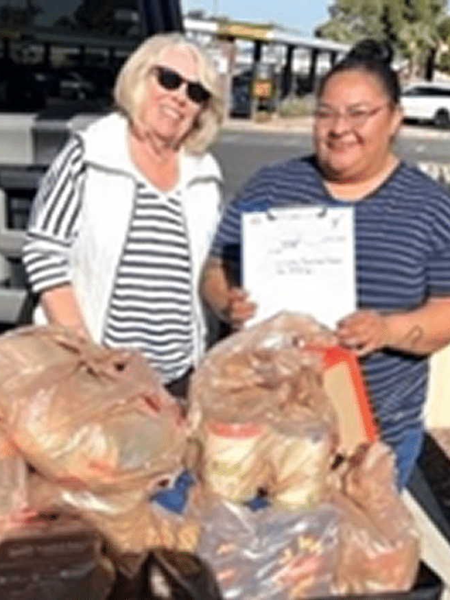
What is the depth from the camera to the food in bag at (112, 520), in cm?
214.8
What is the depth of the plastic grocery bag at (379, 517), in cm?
222.5
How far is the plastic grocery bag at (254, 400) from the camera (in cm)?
226.6
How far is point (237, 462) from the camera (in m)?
2.148
